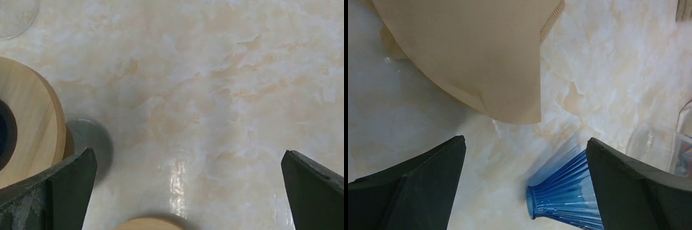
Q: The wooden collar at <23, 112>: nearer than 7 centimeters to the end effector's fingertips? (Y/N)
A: N
